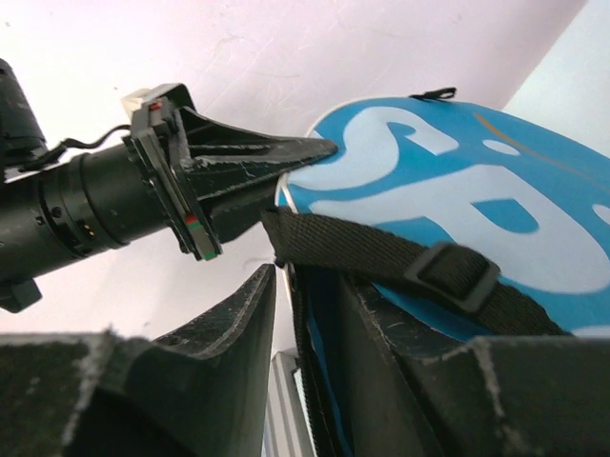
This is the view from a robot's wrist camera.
> distance camera point <339, 83>
I need it in centimetres. A rough figure will do.
42 centimetres
> Which one is less deep in the scene, point <464, 284> or point <179, 16>?
point <464, 284>
> What's the z-distance of point <264, 112> from the camera in centimetres? A rough figure will do.
42 centimetres
> Taking depth into account, what's the distance between point <64, 164> and point <464, 284> in centimetres? A rough figure will do.
22 centimetres
> Measure how much further back point <254, 23> is relative to point <153, 168>. I need it in centimetres. A rough figure will do.
20 centimetres
